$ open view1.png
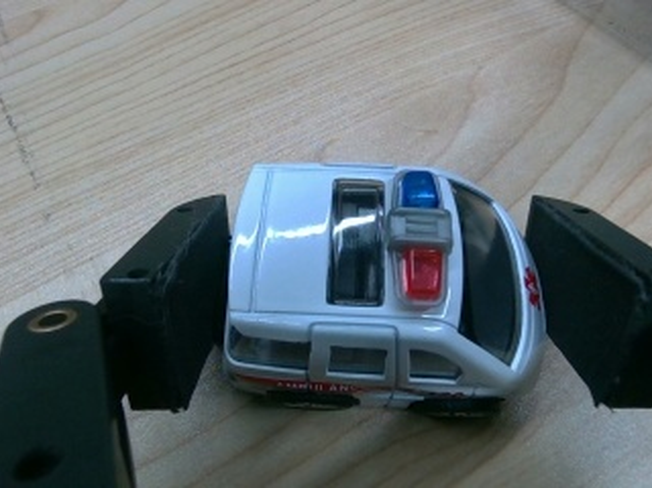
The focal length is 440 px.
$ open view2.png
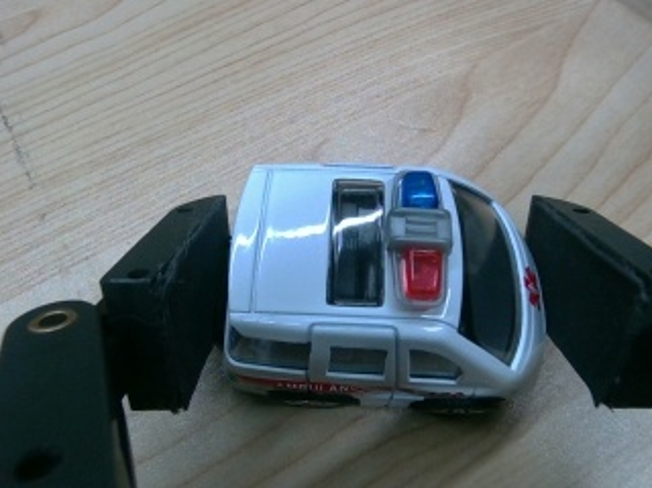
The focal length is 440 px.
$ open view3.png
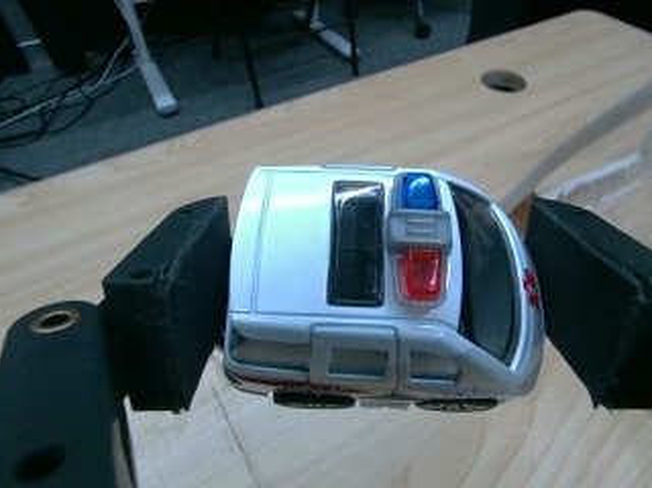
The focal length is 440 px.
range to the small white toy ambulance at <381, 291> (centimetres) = 8
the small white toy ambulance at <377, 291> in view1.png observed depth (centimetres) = 8
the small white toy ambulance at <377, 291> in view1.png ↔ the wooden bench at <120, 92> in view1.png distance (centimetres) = 10
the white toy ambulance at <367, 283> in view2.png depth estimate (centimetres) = 8
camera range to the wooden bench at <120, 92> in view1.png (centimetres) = 13
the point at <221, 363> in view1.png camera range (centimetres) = 9
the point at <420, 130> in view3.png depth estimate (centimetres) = 42
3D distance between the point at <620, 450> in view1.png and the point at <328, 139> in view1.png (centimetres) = 10
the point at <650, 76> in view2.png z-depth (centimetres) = 13
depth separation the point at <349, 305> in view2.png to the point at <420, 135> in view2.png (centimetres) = 5
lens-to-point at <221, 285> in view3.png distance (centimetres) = 9
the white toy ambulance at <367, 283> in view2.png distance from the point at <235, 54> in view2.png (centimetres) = 10
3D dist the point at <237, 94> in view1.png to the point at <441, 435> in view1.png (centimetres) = 11
